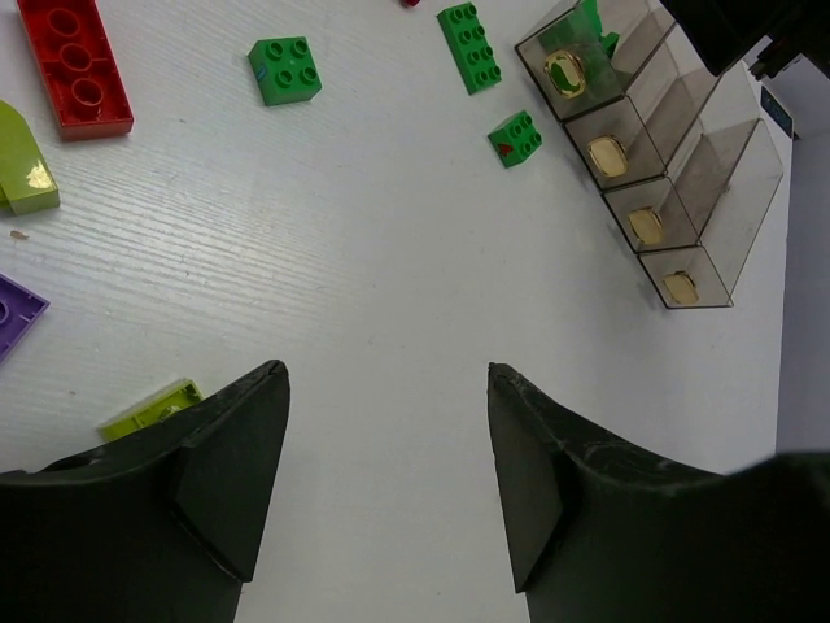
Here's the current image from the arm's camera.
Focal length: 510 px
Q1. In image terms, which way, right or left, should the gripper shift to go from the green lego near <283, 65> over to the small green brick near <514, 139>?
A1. right

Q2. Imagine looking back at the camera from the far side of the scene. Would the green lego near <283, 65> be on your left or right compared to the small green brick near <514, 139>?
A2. right

